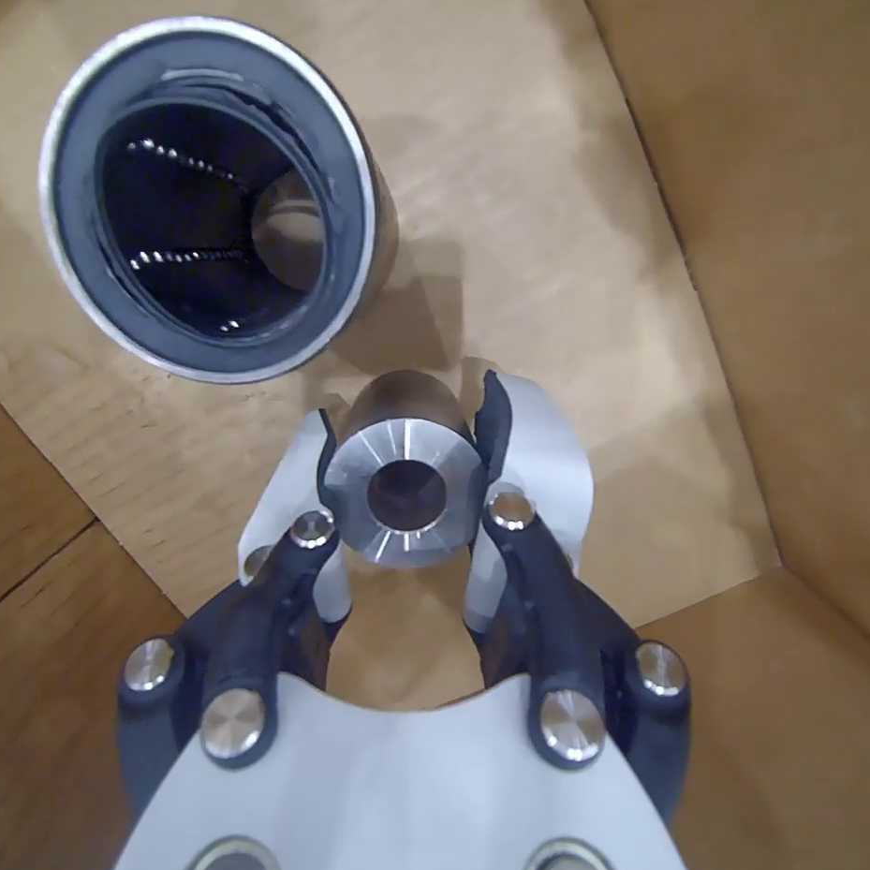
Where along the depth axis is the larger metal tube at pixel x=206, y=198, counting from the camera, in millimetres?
93
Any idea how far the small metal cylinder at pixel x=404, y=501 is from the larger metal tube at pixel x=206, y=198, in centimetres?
7.8
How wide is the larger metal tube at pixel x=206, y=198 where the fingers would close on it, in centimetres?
5.1
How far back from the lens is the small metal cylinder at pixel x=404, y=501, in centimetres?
10.2
